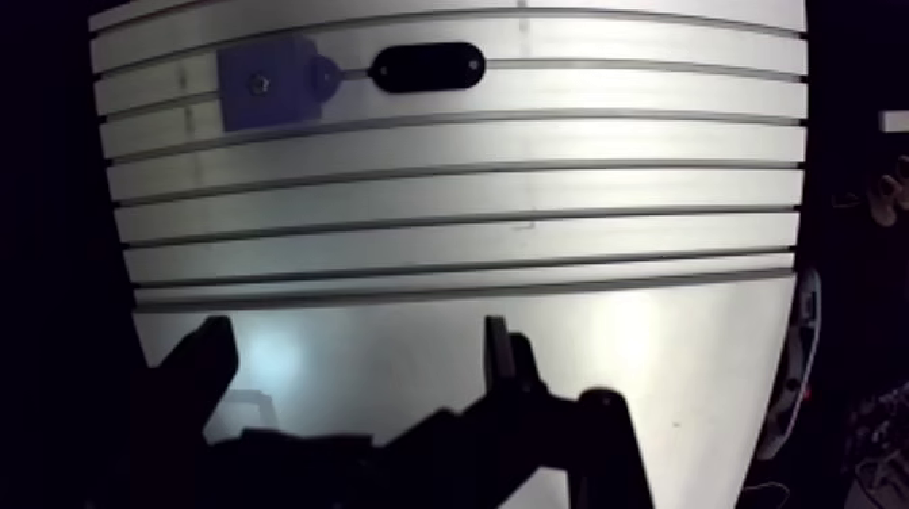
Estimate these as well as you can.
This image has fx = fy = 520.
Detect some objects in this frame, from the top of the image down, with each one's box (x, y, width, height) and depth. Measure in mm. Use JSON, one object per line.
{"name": "purple plastic block", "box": [218, 34, 123, 97], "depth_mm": 397}
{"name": "black oval plate", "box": [368, 42, 118, 51], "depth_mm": 447}
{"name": "shoe", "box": [867, 175, 37, 52], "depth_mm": 1368}

